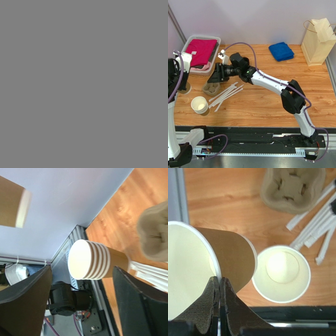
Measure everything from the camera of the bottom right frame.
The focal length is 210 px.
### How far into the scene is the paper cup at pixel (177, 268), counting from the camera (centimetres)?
19.4

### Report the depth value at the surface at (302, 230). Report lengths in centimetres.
45.4

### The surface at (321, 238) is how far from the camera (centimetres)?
45.1

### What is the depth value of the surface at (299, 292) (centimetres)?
32.5

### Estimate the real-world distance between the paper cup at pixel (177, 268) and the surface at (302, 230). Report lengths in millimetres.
319

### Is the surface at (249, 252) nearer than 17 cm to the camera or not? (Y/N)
N

